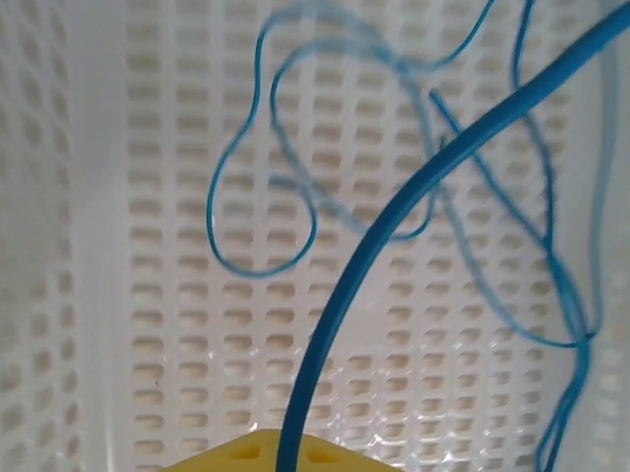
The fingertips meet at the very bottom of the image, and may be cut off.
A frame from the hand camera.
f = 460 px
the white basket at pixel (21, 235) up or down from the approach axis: Up.
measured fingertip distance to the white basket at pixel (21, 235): 3.4 inches.
